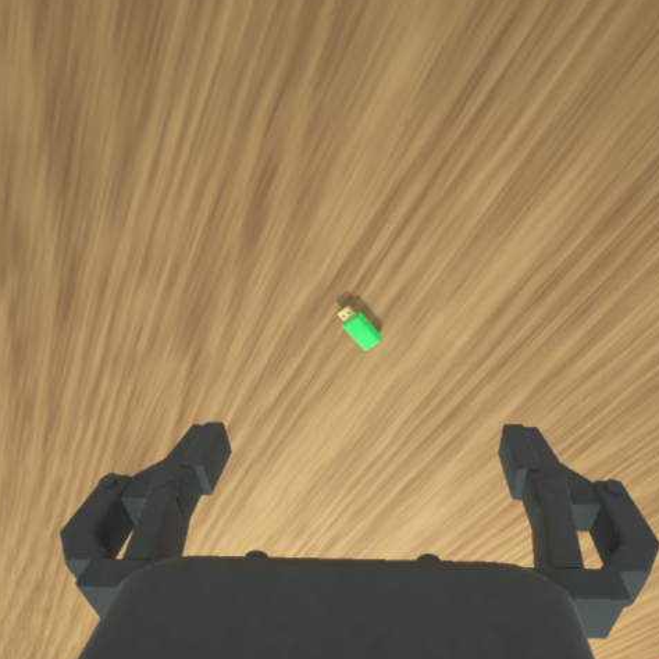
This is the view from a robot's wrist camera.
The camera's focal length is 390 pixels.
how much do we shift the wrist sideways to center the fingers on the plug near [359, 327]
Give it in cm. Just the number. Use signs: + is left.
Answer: 0.7
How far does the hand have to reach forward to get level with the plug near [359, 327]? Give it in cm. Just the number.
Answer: 7.5
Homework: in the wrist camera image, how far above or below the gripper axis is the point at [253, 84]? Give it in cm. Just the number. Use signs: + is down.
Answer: -10.5
